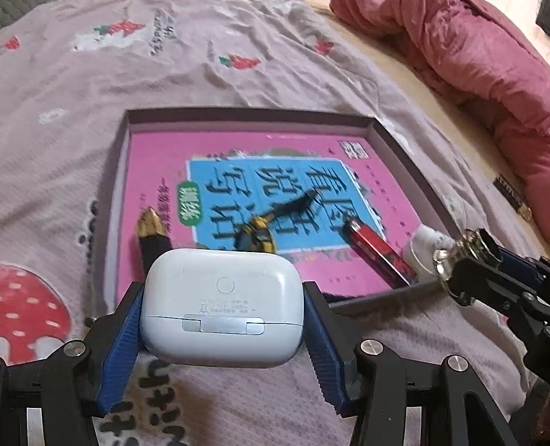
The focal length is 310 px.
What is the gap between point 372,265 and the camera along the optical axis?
248 millimetres

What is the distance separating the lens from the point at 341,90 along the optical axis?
45.7cm

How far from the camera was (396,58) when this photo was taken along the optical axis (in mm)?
788

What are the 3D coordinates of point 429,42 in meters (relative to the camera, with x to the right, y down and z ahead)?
(0.454, -0.485, 0.664)

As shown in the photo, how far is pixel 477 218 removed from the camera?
34.7cm

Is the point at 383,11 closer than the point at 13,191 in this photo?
No

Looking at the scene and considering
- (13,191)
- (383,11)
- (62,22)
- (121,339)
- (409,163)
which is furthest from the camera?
(383,11)

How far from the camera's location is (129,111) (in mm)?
274

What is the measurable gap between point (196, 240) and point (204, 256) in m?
0.123

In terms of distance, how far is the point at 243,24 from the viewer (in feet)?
1.877

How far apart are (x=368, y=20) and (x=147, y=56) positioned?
0.767 metres

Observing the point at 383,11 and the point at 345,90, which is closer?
the point at 345,90

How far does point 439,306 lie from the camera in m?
0.249

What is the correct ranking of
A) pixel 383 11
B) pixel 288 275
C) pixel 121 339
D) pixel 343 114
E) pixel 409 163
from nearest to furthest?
1. pixel 121 339
2. pixel 288 275
3. pixel 409 163
4. pixel 343 114
5. pixel 383 11

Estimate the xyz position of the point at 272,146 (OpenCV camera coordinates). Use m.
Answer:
(-0.002, -0.083, 0.326)

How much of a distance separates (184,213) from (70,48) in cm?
44.4

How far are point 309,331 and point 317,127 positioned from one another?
0.298 metres

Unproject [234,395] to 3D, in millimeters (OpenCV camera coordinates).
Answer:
(-21, 109, 169)

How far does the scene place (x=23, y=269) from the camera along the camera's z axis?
0.168m

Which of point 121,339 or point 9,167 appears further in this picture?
point 9,167

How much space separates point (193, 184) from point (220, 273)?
0.579 feet

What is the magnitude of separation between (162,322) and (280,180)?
0.215 metres

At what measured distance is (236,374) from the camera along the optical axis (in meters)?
0.178
